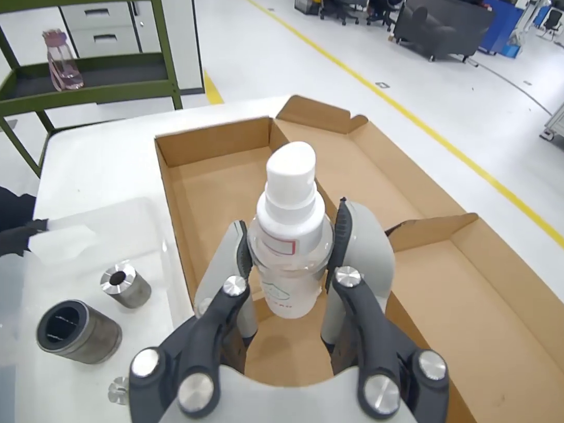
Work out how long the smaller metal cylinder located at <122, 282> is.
At its longest, the smaller metal cylinder located at <122, 282> measures roughly 6 cm.
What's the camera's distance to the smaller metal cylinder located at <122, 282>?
In camera coordinates, the smaller metal cylinder located at <122, 282> has a depth of 28 cm.
